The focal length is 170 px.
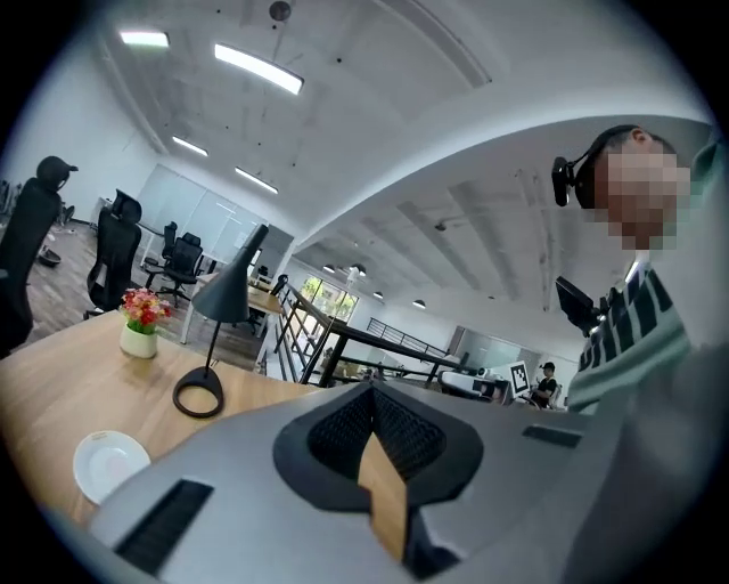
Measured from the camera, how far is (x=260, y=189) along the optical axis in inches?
165.79

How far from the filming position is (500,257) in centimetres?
351.4

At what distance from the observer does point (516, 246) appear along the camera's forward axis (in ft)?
9.499

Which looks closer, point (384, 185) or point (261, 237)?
point (261, 237)

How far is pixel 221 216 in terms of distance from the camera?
3.773 m

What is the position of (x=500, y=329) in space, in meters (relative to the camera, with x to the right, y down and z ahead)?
(4.447, 1.153, 4.919)

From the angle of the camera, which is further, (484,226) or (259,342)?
(484,226)

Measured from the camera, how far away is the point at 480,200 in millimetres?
2422

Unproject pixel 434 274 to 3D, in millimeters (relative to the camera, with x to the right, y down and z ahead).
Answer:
(2541, -797, 6372)

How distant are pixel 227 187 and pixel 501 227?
6.987 m

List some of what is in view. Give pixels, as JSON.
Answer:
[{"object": "plate", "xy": [108, 462]}]

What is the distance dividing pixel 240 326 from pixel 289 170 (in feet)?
13.629

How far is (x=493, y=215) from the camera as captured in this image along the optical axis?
8.352 feet

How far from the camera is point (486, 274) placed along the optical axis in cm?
462.6

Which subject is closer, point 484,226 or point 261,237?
point 261,237

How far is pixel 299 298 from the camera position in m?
2.178

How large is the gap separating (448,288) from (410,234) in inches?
131.90

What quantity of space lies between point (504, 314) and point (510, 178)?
4784mm
